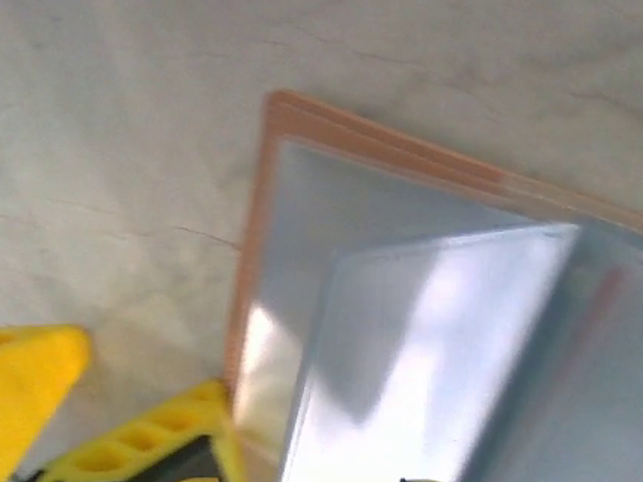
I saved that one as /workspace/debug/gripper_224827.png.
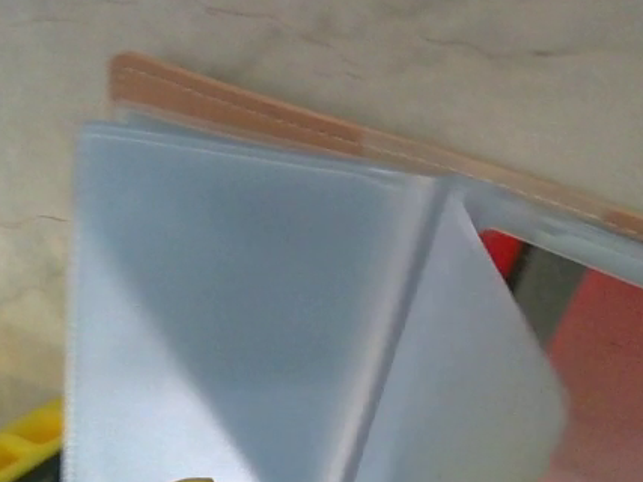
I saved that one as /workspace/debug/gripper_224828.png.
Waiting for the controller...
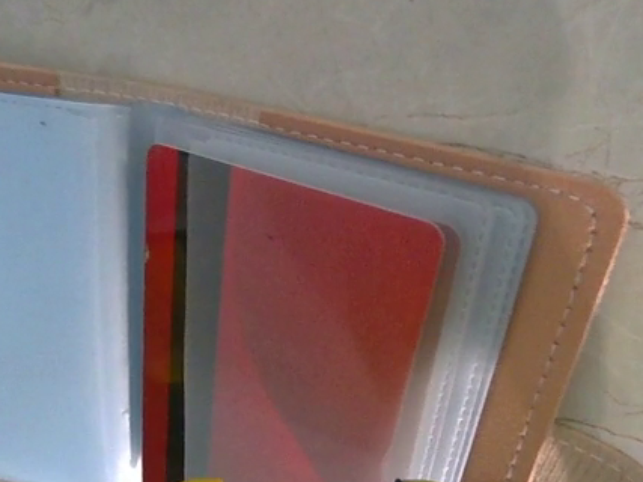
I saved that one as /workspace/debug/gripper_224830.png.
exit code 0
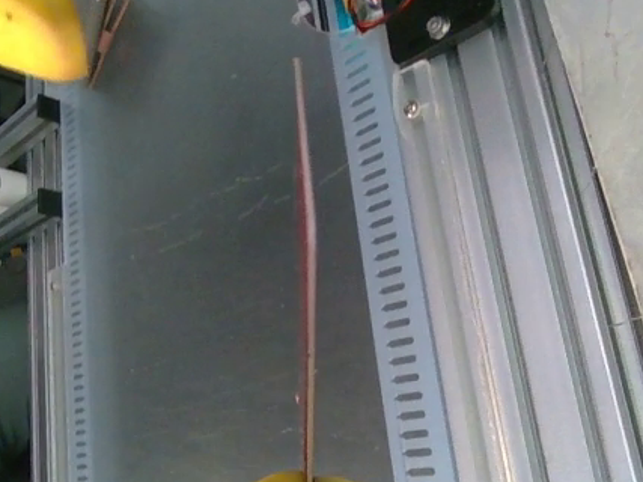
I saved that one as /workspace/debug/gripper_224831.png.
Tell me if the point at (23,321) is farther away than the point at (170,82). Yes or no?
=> yes
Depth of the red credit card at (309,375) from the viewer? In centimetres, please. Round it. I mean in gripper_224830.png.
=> ~10 cm
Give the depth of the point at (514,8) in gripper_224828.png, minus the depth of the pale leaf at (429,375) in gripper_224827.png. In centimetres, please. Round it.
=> -3 cm
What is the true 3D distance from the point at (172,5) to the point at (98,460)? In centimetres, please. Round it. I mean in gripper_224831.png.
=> ~44 cm
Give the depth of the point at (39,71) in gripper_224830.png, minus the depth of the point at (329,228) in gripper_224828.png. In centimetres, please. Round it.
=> 2 cm
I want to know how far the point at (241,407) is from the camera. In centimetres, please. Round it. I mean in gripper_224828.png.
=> ~11 cm
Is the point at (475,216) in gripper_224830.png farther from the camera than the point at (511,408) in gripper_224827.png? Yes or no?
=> no
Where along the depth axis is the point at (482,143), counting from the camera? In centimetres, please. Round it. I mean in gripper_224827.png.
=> ~13 cm
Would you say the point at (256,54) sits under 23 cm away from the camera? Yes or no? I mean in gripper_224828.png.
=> yes
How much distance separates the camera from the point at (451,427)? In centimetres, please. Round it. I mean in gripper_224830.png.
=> ~10 cm
